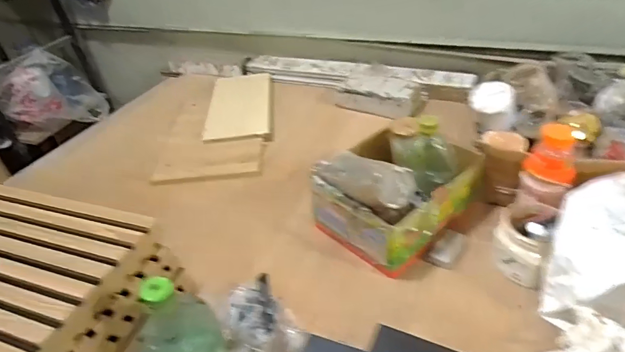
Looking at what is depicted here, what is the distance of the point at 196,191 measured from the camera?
80.4 centimetres

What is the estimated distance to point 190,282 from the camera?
2.078 ft

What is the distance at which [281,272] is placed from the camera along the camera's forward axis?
0.664 meters

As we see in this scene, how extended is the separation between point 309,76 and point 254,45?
0.303 m

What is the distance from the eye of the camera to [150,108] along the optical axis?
1.162 m

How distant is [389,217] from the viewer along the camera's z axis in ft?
2.048

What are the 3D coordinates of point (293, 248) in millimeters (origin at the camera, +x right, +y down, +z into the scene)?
(-33, 123, 704)

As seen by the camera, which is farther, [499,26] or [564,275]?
[499,26]

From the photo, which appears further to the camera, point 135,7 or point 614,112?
point 135,7

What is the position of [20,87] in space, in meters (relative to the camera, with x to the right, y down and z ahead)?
(-0.864, -0.263, 1.225)

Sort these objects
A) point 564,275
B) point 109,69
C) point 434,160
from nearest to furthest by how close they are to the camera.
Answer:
point 564,275 → point 434,160 → point 109,69

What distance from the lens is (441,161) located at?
67.1cm

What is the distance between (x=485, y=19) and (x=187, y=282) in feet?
4.065

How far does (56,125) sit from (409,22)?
1.222 metres

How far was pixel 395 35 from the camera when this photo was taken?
1.392 metres

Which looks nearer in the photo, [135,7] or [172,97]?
[172,97]

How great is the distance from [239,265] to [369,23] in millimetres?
1007

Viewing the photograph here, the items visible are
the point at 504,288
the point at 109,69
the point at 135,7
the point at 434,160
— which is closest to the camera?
the point at 504,288

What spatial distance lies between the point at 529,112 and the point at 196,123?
737 mm

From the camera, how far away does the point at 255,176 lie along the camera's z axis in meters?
0.875

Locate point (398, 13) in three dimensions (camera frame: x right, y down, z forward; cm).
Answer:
(28.7, -54.2, 137.9)

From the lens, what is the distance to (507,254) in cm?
59.5

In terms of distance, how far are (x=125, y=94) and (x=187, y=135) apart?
2.397ft
